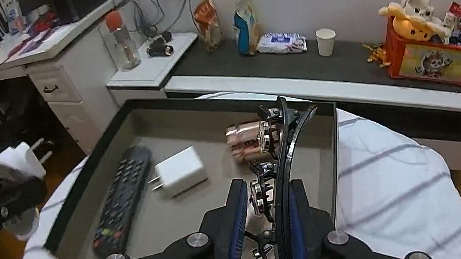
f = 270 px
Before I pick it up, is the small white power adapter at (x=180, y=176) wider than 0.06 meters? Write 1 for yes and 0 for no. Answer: 0
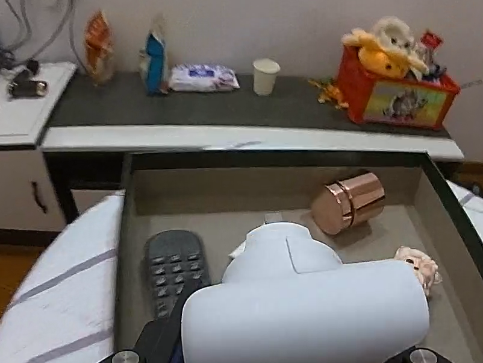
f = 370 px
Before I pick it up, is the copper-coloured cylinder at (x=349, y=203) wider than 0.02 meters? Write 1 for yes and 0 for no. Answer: 1
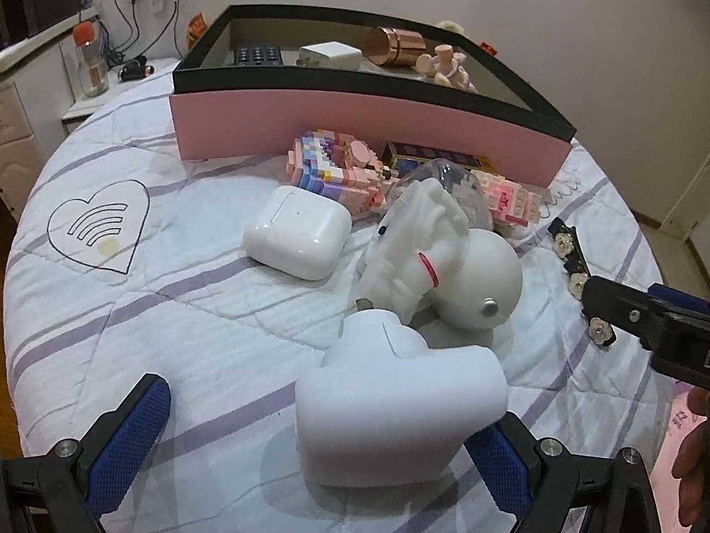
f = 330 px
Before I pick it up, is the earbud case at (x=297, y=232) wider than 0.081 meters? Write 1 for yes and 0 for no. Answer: 0
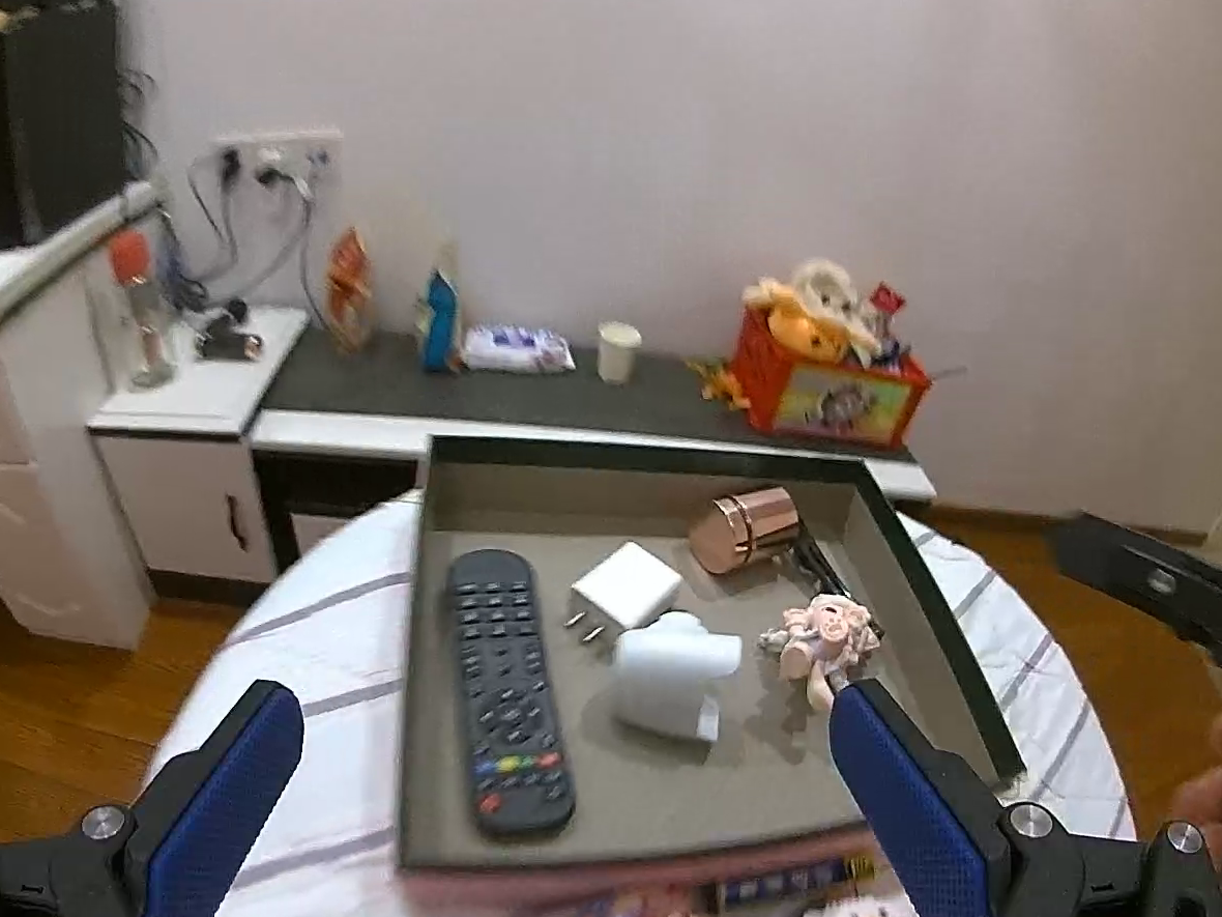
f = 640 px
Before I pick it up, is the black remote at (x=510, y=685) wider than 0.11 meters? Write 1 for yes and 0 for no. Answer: 0
